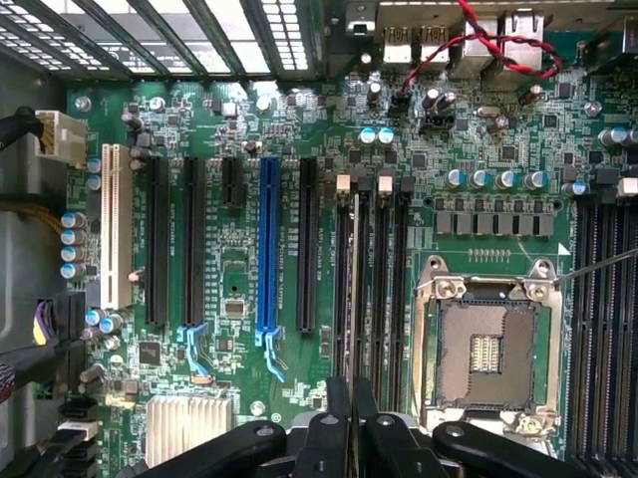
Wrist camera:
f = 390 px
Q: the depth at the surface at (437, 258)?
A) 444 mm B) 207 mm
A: B
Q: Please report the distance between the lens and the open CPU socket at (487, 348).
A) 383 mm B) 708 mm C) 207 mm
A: C
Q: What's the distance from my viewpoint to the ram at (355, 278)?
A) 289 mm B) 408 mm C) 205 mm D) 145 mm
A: C
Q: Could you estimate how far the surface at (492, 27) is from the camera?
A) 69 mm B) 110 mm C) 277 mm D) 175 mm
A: D
